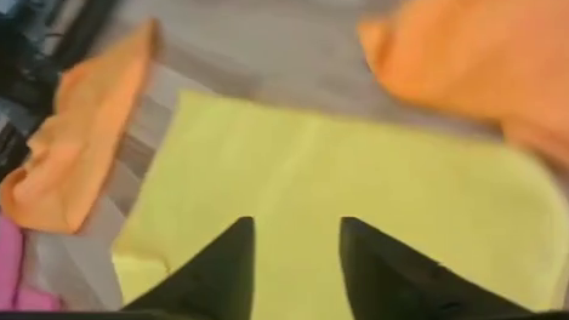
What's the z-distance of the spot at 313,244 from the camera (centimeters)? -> Roughly 31.5 cm.
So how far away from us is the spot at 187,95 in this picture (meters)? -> Roughly 0.454 m.
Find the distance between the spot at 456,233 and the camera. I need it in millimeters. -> Roughly 267 mm.
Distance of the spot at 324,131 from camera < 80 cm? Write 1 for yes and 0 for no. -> 1
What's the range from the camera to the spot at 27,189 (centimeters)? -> Roughly 52.6 cm.
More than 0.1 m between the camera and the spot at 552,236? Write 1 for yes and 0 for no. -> 1
